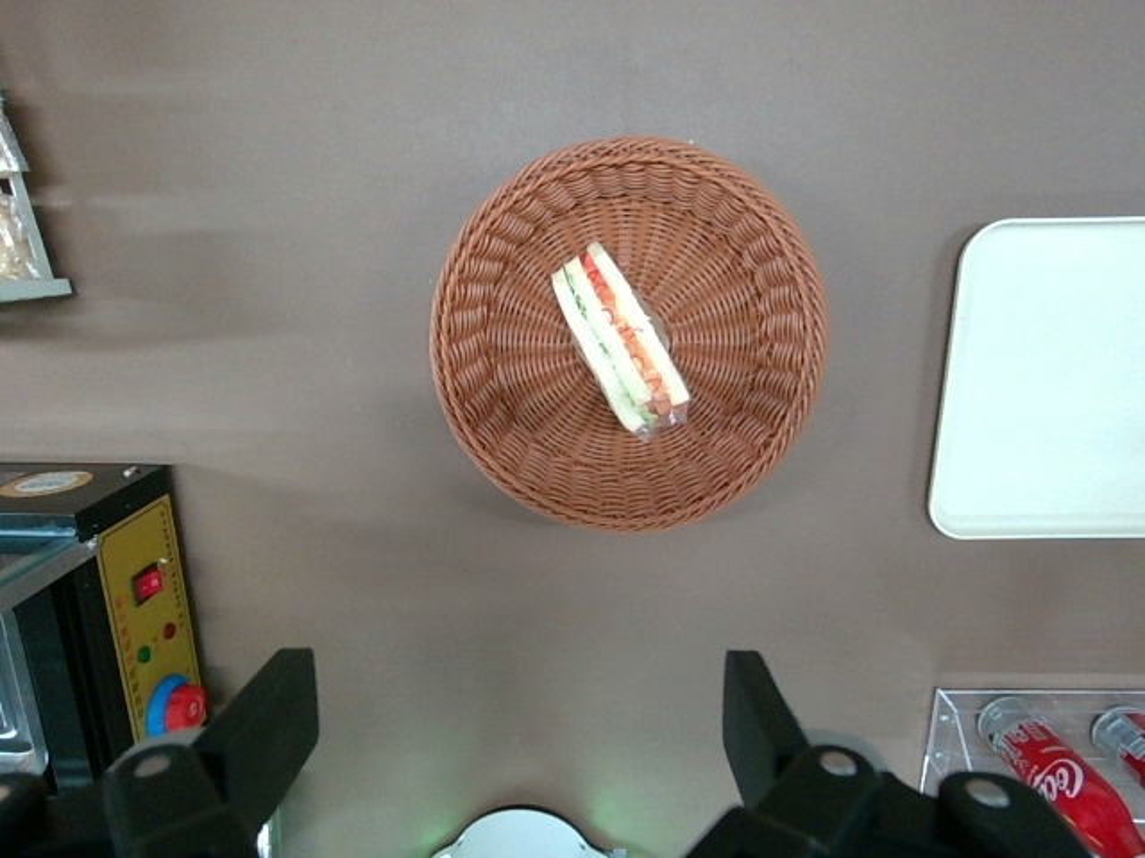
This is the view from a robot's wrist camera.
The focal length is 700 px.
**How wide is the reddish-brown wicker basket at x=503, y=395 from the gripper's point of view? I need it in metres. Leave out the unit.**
0.289

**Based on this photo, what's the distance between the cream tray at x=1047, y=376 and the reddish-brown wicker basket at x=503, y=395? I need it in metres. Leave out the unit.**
0.445

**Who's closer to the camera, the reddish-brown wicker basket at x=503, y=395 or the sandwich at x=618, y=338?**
sandwich

